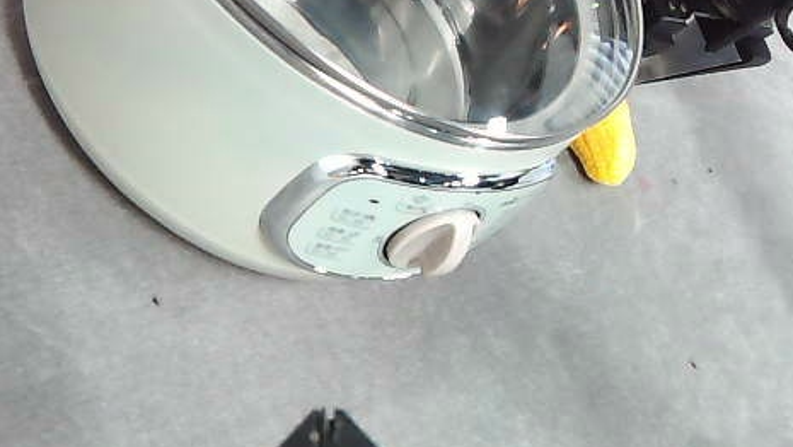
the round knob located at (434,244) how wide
around 3.3 cm
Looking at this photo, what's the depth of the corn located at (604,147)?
around 51.0 cm
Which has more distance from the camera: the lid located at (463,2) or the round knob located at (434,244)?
the lid
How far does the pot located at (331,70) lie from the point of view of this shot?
around 24.4 cm
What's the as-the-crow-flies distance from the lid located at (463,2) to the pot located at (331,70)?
around 19.4 cm
